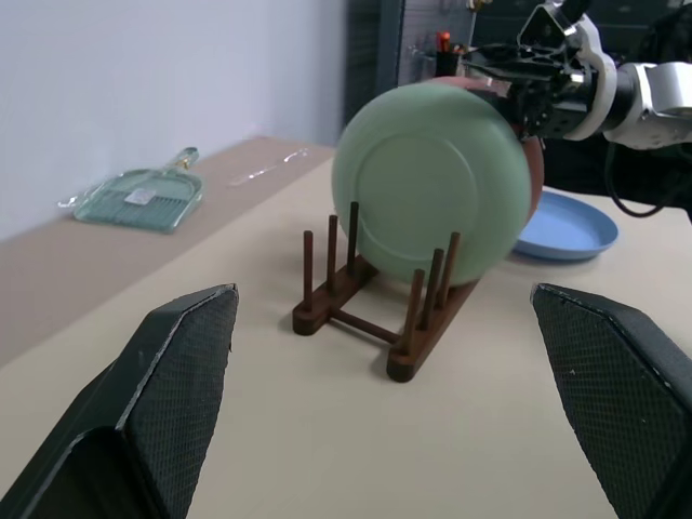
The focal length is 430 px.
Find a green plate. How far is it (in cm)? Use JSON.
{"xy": [430, 162], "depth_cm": 34.8}
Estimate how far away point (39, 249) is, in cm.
48.4
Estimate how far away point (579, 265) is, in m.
0.511
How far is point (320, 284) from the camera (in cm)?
43.9
